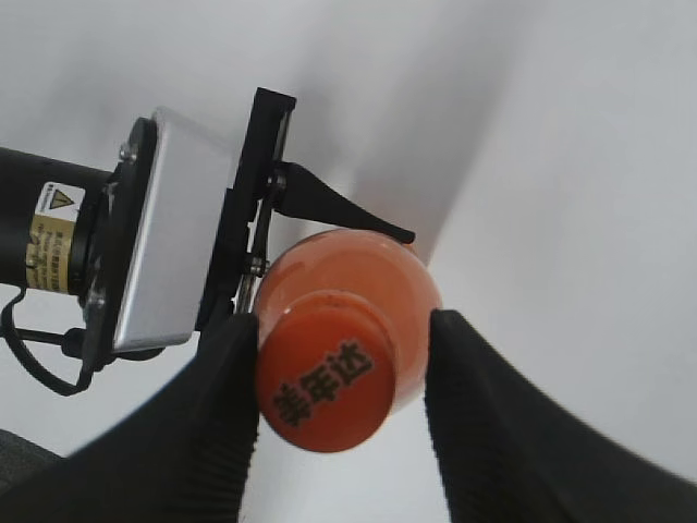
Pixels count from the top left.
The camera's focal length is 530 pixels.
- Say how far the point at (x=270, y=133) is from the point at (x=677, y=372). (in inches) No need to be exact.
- Approximately 11 inches.
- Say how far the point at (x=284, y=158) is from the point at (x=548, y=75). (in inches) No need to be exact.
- Approximately 7 inches.
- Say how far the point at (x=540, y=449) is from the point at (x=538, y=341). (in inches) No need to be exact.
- Approximately 11 inches.
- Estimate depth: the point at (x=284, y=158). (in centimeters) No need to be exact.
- About 35 centimeters from the camera.
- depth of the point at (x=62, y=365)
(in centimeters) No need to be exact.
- 36 centimeters or so.
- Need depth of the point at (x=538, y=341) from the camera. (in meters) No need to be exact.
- I'd estimate 0.34 meters.
